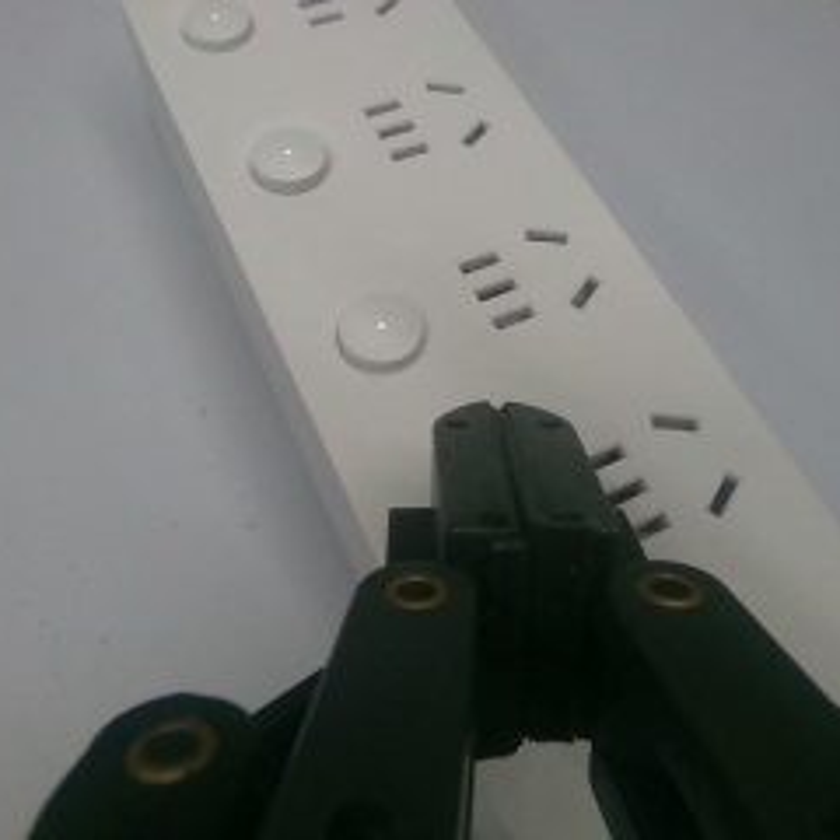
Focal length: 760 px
I'd like the distance from the camera to the power strip at 446,285.
A: 202 mm B: 133 mm
-> B
Width across the round button at 383,327, please.
-> 14 mm
From where this photo was taken, how far away is the round button at 383,327?
A: 388 mm B: 222 mm C: 127 mm
-> C
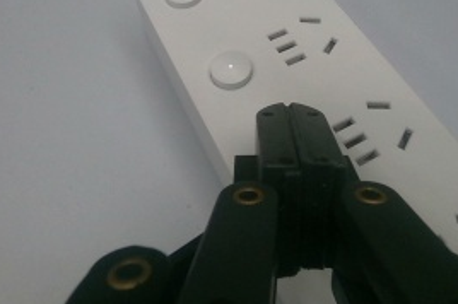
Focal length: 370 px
I'd like the distance from the camera to the white power strip at 258,41.
A: 77 mm B: 134 mm C: 233 mm
-> B
From where this photo was taken, how far away is the round button at 231,65?
A: 58 mm B: 86 mm C: 127 mm D: 39 mm
-> C
